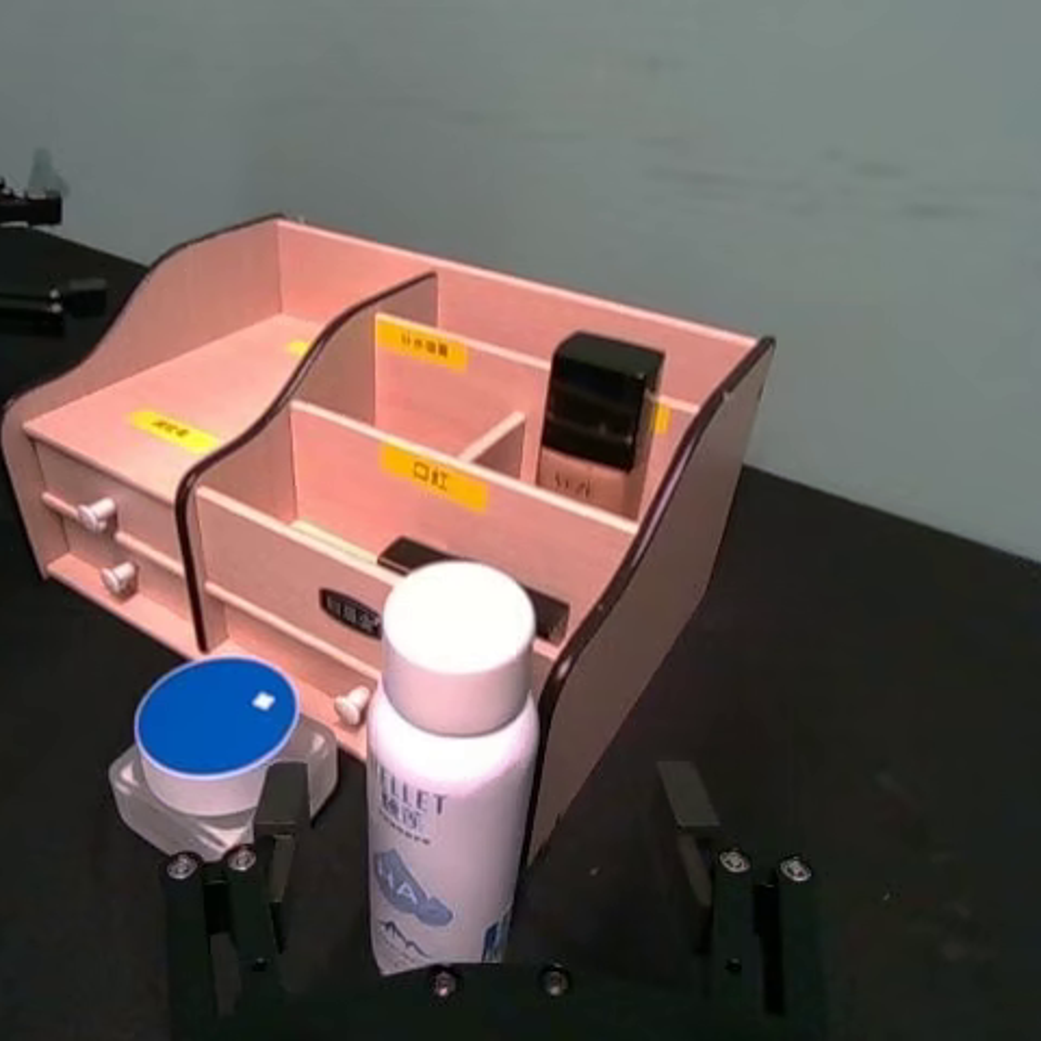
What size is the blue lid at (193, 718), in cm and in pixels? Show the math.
Physical size ≈ 5.2 cm
Endpoints: (134, 724), (296, 708)
Apparent size = √((296 − 134)² + (724 − 708)²) = 163 px
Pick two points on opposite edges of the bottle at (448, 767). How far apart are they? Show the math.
Physical size ≈ 4.0 cm
Endpoints: (369, 767), (532, 767)
Apparent size = 532 − 369 = 163 px
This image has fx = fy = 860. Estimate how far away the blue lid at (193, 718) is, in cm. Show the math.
Depth = focal length × physical size ÷ apparent size = 860 × 5.2 ÷ 163 = 27.4 cm
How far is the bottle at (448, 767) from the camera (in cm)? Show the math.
Depth = focal length × physical size ÷ apparent size = 860 × 4.0 ÷ 163 = 21.1 cm
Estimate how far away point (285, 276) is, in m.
0.482
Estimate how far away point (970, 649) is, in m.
0.401
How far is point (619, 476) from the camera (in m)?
0.322
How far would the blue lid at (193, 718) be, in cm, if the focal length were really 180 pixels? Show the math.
Depth = focal length × physical size ÷ apparent size = 180 × 5.2 ÷ 163 = 5.7 cm
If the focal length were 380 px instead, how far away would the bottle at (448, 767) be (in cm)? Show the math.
Depth = focal length × physical size ÷ apparent size = 380 × 4.0 ÷ 163 = 9.3 cm
